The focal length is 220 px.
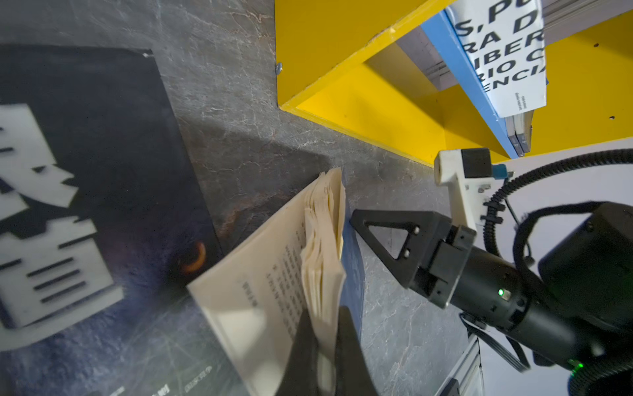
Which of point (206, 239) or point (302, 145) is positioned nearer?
point (206, 239)

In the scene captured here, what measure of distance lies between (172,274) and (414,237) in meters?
0.179

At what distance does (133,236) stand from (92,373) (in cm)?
5.9

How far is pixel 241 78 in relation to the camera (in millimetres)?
193

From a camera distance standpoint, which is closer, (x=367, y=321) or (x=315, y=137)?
(x=315, y=137)

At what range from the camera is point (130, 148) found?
11.7cm

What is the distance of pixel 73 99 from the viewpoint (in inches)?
4.05

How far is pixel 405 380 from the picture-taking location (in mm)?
317

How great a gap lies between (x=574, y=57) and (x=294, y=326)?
0.651 meters

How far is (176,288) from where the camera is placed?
128 mm

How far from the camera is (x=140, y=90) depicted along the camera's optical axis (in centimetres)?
11.9

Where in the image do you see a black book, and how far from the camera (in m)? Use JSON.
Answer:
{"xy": [86, 154], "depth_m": 0.106}

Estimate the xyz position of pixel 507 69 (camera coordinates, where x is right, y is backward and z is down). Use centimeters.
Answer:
(15.5, -18.5, -9.7)

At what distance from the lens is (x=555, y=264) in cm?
16.0

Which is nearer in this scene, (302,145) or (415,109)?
(302,145)

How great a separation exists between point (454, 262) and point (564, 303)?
73 mm

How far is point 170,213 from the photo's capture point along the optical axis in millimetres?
129

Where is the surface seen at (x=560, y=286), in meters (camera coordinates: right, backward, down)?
(0.169, -0.156, 0.060)
